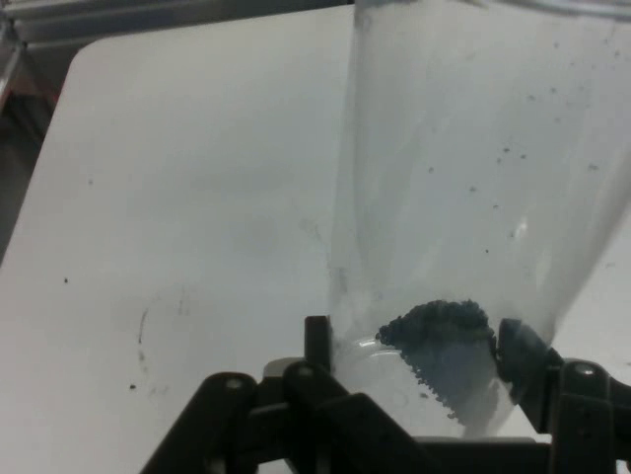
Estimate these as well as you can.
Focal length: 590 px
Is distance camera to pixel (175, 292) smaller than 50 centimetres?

Yes.

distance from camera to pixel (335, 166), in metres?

Roughly 0.410 metres from the viewpoint.

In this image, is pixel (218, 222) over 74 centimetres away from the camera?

No.

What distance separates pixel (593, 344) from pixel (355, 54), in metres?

Close to 0.289 metres.

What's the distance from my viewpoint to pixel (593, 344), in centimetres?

30.7 centimetres or so.

